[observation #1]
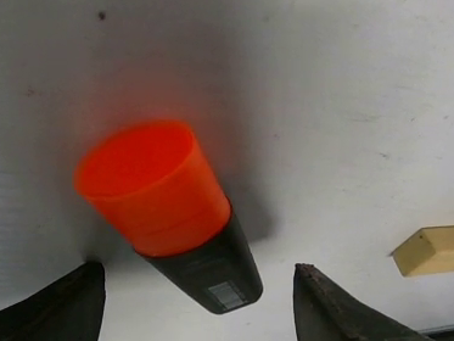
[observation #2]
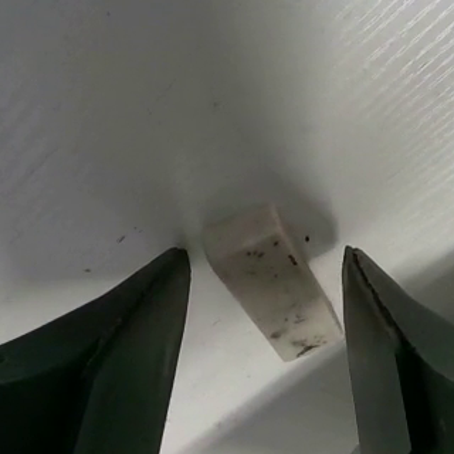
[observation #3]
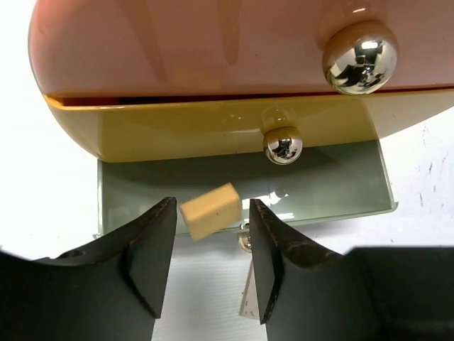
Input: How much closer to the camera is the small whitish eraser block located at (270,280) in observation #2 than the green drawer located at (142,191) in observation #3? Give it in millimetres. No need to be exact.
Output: 39 mm.
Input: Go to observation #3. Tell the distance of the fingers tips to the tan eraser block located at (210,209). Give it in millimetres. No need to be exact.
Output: Approx. 5 mm.
